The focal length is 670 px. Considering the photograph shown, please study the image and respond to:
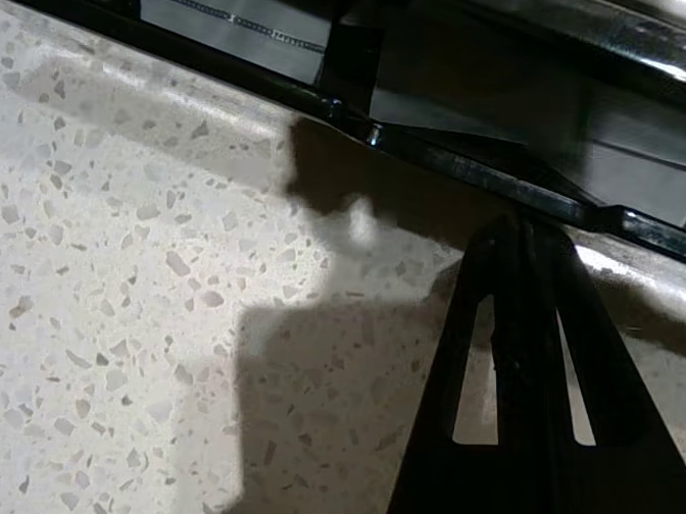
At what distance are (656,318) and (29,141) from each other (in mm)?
158

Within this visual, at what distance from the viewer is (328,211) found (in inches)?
6.38

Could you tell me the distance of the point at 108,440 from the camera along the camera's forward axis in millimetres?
173

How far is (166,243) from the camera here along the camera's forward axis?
0.17 metres

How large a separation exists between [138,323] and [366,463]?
0.213 ft

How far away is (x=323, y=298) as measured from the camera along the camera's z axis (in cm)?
16.2

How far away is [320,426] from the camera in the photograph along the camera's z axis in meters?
0.16

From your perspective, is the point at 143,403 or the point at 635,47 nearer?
the point at 635,47

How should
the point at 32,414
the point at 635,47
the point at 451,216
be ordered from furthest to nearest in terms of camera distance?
the point at 32,414, the point at 451,216, the point at 635,47

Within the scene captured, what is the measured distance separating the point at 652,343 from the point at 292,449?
0.09 meters

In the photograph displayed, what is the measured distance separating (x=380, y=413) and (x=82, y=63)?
0.11 metres

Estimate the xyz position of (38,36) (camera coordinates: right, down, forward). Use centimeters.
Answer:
(-7.2, -5.4, 17.7)

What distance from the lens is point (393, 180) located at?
0.519 ft

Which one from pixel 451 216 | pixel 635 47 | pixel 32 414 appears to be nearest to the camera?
pixel 635 47

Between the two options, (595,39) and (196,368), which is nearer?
(595,39)

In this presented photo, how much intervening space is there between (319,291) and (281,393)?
0.03m

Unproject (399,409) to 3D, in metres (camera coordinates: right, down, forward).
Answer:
(0.014, 0.036, 0.158)

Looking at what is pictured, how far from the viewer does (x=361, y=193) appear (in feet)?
0.53

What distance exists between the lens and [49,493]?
17.6 centimetres

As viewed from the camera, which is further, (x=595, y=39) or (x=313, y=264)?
(x=313, y=264)

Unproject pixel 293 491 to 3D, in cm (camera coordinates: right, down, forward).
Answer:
(-1.1, 5.7, 16.3)

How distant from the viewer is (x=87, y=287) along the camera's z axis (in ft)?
0.57

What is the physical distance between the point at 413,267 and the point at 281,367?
0.04m
